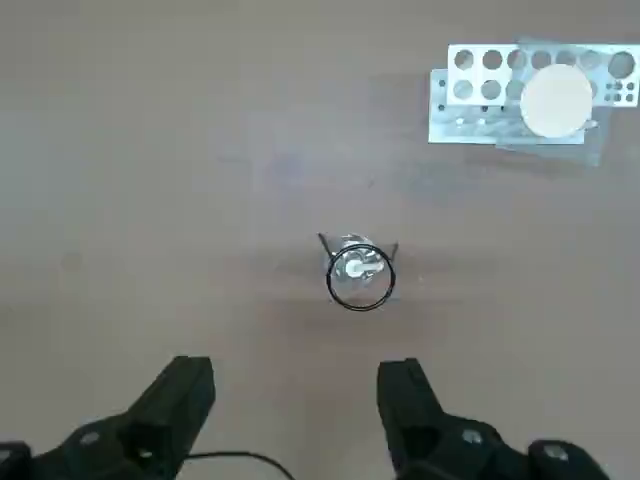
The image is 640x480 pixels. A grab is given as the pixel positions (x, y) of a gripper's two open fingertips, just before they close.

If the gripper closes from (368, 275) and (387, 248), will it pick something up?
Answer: Yes

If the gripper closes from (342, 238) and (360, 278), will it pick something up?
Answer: Yes

